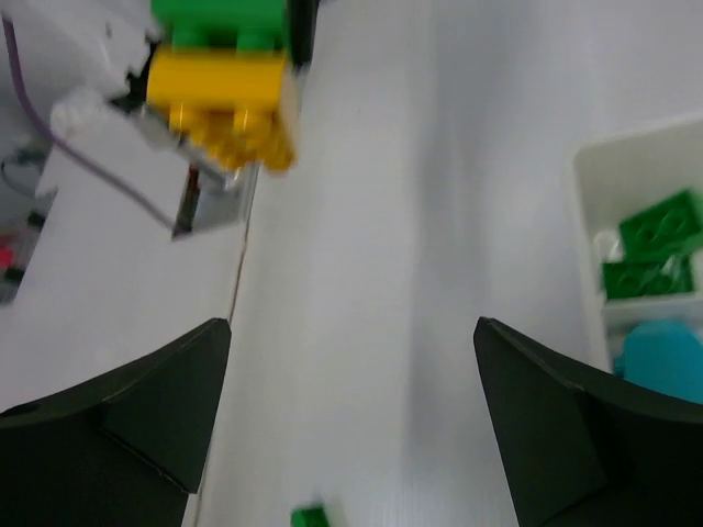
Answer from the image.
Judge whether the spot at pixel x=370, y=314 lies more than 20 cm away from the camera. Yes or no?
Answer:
yes
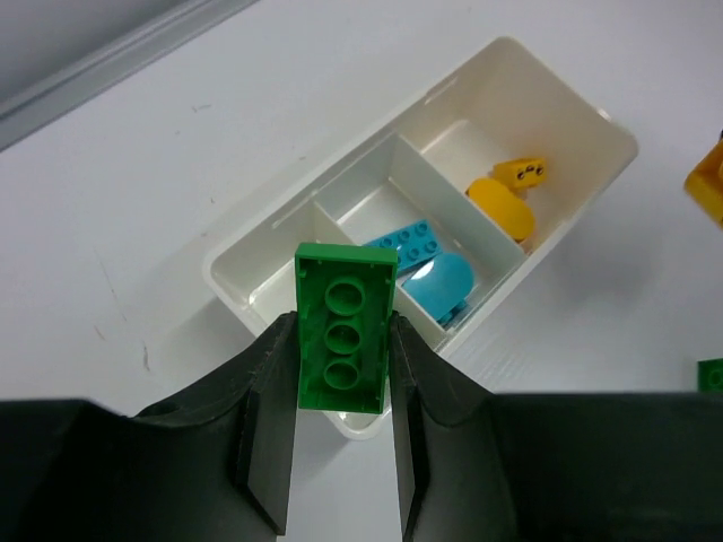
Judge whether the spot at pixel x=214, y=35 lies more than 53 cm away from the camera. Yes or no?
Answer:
no
